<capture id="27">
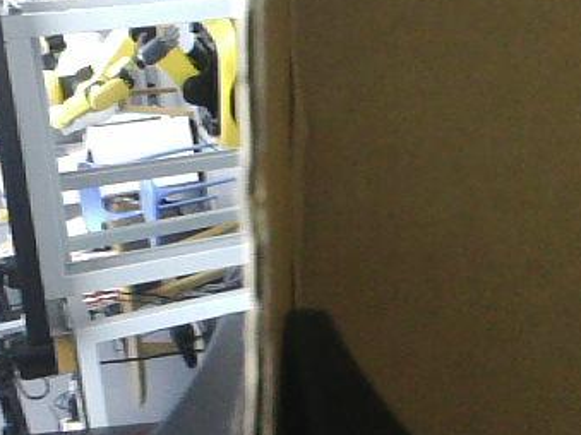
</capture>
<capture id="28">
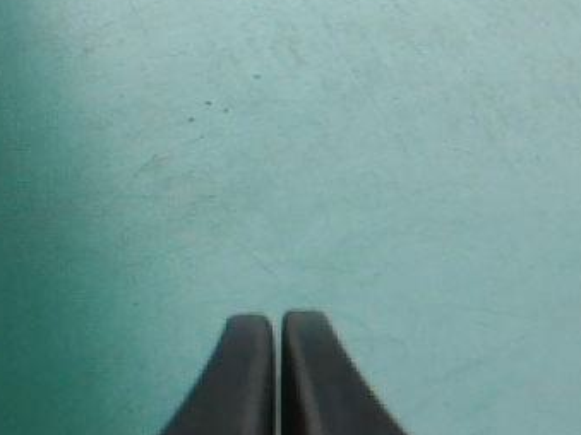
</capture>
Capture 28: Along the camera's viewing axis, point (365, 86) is 0.41 m out.
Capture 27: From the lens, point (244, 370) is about 0.10 m away.
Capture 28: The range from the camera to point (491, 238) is 0.34 m.
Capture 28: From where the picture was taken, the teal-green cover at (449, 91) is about 0.40 m away.
